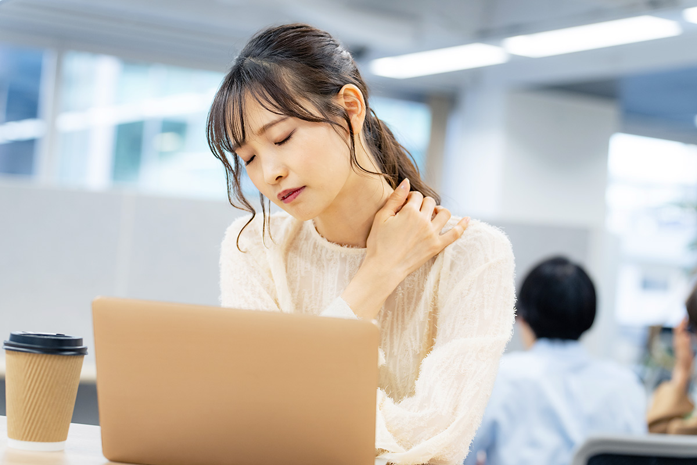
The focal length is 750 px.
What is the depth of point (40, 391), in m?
0.891
